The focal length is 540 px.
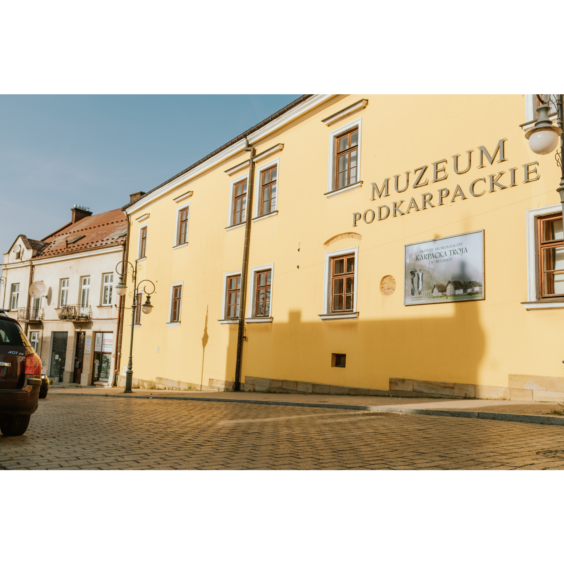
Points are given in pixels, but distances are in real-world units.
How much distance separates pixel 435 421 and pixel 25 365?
6038 millimetres

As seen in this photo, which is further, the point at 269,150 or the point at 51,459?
the point at 269,150

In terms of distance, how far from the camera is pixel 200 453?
6.08 m

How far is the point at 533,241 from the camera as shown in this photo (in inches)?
416

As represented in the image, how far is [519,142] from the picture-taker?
11016 mm

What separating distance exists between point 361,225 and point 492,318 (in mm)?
4748

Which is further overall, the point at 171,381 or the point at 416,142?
the point at 171,381

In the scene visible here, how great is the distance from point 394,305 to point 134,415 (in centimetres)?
664

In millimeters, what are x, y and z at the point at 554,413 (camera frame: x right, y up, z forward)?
(4176, -2025, 8359)

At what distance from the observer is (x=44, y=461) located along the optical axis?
5570mm

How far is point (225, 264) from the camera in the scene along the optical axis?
2077 centimetres

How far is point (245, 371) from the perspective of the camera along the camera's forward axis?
62.0 feet

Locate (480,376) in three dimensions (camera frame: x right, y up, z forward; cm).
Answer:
(411, -197, 1130)

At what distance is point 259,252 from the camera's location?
1898 centimetres

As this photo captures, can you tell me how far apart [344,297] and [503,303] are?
199 inches

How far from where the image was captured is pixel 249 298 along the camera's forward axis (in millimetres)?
19188

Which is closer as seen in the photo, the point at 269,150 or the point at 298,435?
the point at 298,435

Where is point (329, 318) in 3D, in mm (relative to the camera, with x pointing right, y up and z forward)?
(1342, -1033, 15438)

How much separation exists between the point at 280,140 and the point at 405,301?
8.33 m

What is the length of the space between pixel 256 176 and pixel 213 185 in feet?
11.3

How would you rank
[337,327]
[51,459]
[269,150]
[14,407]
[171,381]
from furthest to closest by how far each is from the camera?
1. [171,381]
2. [269,150]
3. [337,327]
4. [14,407]
5. [51,459]

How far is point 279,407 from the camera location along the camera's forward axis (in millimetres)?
12586

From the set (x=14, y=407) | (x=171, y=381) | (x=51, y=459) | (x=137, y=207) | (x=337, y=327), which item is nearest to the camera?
(x=51, y=459)
